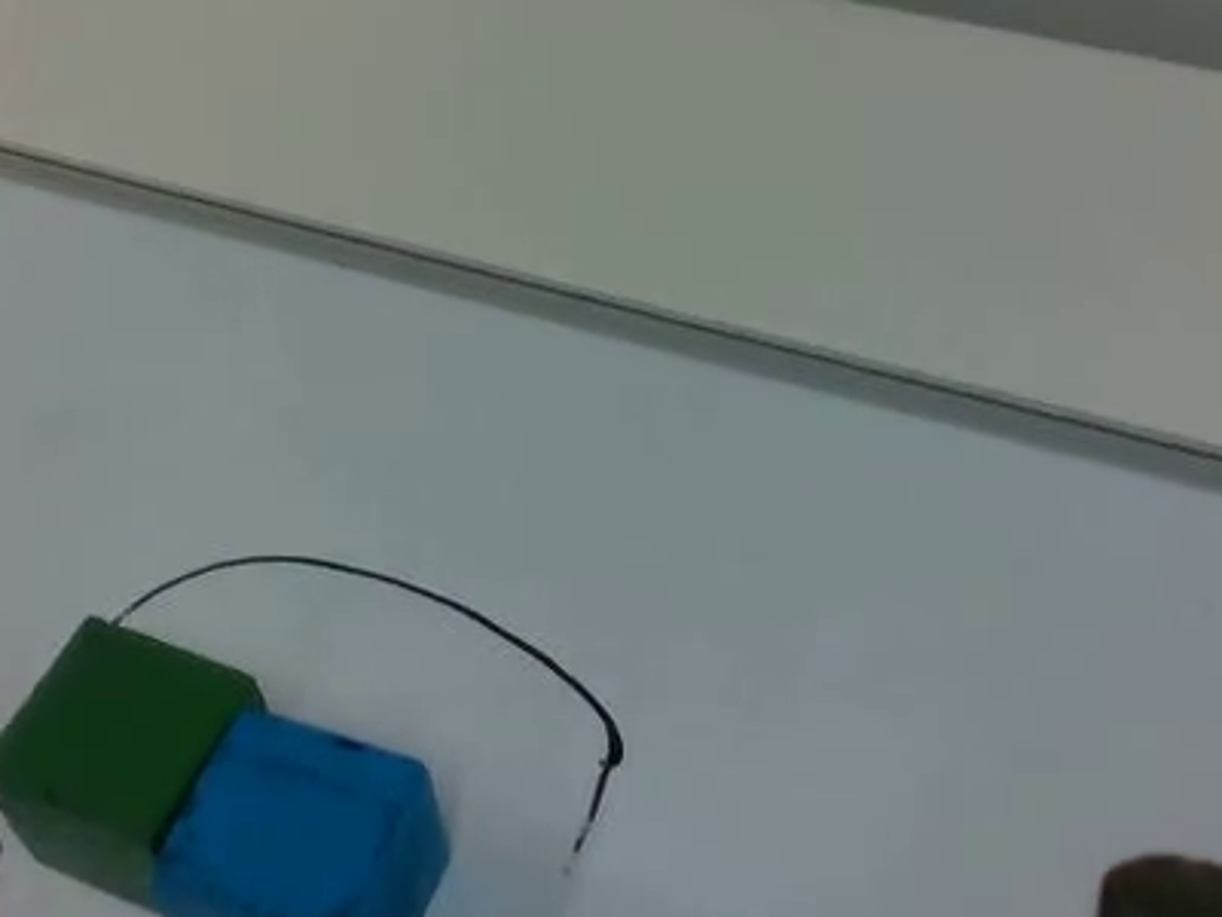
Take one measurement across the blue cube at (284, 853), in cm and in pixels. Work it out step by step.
Real size ≈ 6.5 cm
Opposite edges: (180, 813), (422, 908)
Size in pixels = sqrt((422 - 180)^2 + (908 - 813)^2) = 260 px
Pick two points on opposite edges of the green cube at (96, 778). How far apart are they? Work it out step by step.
Real size ≈ 6.4 cm
Opposite edges: (48, 864), (171, 646)
Size in pixels = sqrt((171 - 48)^2 + (864 - 646)^2) = 250 px
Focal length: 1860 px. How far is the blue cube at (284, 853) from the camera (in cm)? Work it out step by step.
Distance from the camera = focal length * real size / size in pixels = 1860 * 6.5 / 260 = 46.5 cm
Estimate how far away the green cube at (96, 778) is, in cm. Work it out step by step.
Distance from the camera = focal length * real size / size in pixels = 1860 * 6.4 / 250 = 47.6 cm
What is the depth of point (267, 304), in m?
0.609
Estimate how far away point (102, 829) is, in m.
0.434
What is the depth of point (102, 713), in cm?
45.1
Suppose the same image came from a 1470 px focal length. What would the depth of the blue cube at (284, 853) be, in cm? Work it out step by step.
Distance from the camera = focal length * real size / size in pixels = 1470 * 6.5 / 260 = 36.8 cm
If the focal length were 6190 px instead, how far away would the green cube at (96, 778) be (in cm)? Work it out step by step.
Distance from the camera = focal length * real size / size in pixels = 6190 * 6.4 / 250 = 158.5 cm
